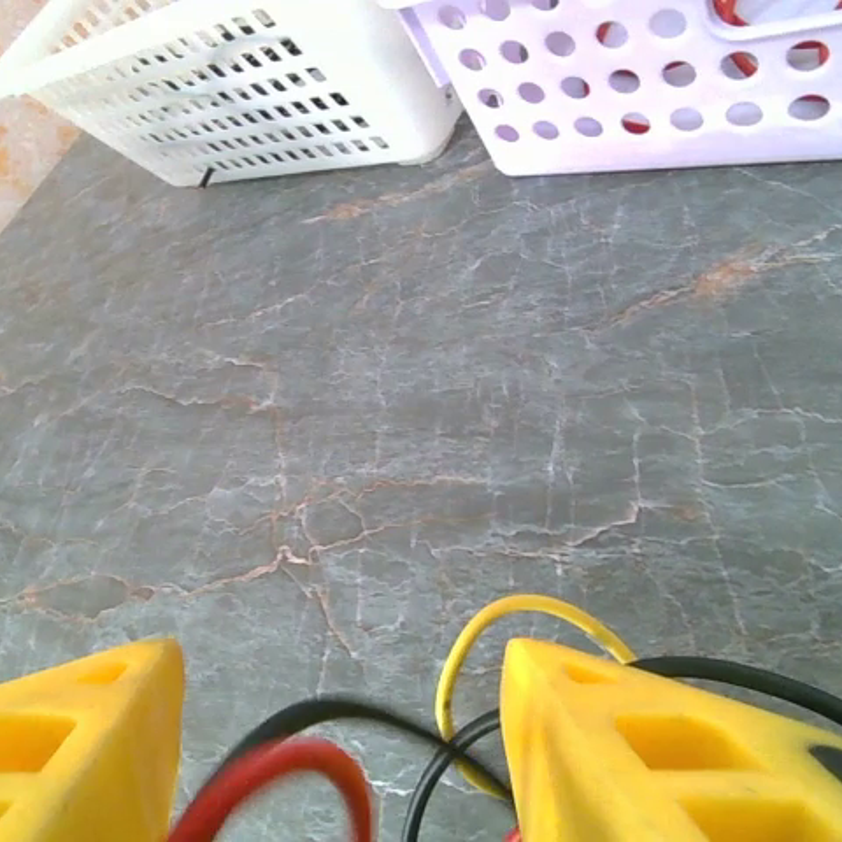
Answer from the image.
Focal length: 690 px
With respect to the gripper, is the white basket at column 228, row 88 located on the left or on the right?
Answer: Left
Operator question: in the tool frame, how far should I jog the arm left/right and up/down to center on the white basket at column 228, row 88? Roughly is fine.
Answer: Left by 2 in, up by 3 in
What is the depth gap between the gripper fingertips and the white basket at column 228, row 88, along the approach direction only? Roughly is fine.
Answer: 9 in
